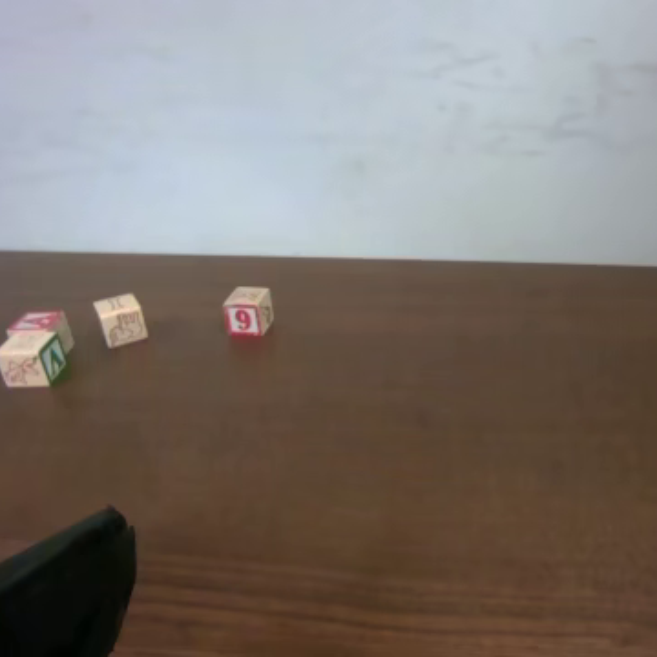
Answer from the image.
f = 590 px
**Relative to the TCP, is the green-faced cube seen at 30,356 off to the right? (Y/N)**
N

**I need the approach-axis distance from the fingertips to the green-faced cube seen at 30,356.**
289 mm

